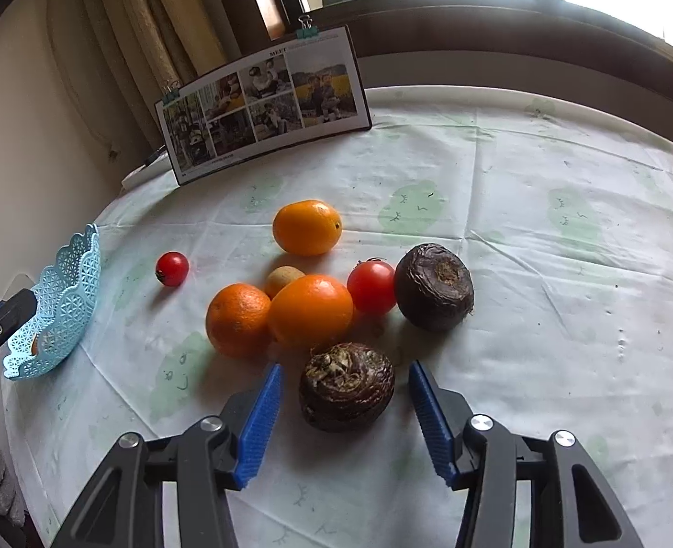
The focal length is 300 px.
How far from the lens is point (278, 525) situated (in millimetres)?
89

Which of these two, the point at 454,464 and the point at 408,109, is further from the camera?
the point at 408,109

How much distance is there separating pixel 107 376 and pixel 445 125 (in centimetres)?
40.6

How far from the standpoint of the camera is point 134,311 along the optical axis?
0.213 m

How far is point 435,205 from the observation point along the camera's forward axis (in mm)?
195

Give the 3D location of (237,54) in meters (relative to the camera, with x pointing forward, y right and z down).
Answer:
(0.649, -0.294, -0.646)

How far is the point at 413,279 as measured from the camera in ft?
0.401

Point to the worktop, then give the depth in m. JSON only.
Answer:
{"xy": [565, 262], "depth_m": 0.134}

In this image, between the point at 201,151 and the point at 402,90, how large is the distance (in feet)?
0.967

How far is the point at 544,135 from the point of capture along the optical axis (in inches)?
9.18

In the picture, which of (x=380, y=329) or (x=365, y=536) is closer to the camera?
(x=365, y=536)

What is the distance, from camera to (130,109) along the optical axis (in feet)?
2.173

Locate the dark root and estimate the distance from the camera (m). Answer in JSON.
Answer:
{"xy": [347, 387], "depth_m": 0.104}

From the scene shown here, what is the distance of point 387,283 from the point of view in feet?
0.453

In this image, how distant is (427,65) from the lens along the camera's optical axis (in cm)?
52.3

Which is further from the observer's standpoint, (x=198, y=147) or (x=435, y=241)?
(x=198, y=147)

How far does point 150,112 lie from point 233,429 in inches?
40.06

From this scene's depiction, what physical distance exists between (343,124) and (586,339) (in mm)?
330

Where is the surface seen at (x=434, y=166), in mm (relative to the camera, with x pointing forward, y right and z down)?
(230, 83, -93)
